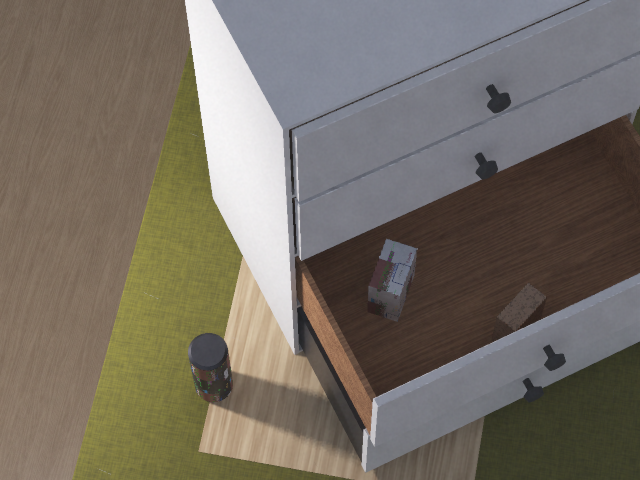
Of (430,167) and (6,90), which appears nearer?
(430,167)

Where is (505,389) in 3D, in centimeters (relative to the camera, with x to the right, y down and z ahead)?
(24.7, 19.9, 228.0)

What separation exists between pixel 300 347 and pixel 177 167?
0.34 meters

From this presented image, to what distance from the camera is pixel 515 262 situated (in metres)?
2.26

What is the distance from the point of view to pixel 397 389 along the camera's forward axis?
2.03 meters

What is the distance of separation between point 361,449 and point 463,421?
0.15m

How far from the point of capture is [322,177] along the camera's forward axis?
1.91 m

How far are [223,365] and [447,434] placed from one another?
0.33 meters

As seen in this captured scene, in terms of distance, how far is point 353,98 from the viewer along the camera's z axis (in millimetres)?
1807

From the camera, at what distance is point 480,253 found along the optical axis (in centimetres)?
226.6

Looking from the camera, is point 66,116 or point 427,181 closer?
point 427,181

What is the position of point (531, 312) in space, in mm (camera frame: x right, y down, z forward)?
(265, 91, 2142)

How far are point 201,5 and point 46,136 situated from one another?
5.239 ft

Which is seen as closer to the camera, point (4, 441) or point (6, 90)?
point (4, 441)

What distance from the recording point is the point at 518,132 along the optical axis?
2057mm

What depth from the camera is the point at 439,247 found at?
2270 millimetres

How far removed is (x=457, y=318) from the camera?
222.8 centimetres

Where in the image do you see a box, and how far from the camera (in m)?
(520,312), 2.142 m
